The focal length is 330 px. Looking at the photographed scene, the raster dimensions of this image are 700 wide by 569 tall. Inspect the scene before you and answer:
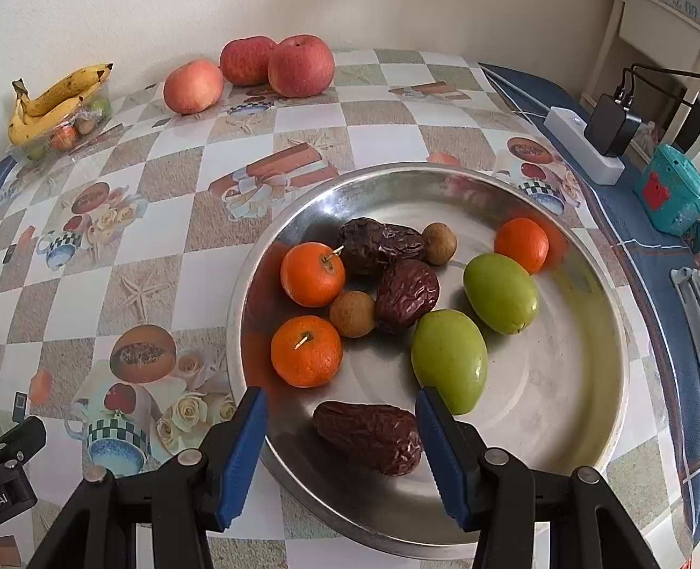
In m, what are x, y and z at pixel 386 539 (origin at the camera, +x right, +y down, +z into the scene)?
(0.016, 0.104, 0.106)

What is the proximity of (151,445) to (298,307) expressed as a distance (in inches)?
4.89

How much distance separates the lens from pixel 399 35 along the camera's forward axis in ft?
1.339

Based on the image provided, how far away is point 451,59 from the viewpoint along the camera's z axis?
396 millimetres

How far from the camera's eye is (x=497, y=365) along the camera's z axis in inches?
7.15

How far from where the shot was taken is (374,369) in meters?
0.180

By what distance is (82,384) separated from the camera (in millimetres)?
164

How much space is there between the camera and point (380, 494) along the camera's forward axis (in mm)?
138

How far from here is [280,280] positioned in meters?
0.191

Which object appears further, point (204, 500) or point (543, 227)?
point (543, 227)

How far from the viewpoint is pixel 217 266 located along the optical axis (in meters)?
0.215

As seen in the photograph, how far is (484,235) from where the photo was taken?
0.227m

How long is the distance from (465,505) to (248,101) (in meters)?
0.414

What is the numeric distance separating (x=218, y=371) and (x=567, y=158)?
0.413 m

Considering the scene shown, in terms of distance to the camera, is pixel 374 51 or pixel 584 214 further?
pixel 374 51

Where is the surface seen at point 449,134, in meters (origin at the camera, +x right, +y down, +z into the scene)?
(0.096, -0.147, 0.287)

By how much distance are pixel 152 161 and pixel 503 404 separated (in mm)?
362

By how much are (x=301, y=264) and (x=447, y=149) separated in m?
0.191

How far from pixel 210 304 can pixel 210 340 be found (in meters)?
0.026

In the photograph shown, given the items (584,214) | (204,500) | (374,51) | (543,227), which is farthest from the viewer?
(374,51)

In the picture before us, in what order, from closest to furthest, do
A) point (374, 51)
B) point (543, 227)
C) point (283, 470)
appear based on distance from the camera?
point (283, 470) < point (543, 227) < point (374, 51)

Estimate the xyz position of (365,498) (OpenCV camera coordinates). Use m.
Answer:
(0.008, 0.099, 0.130)
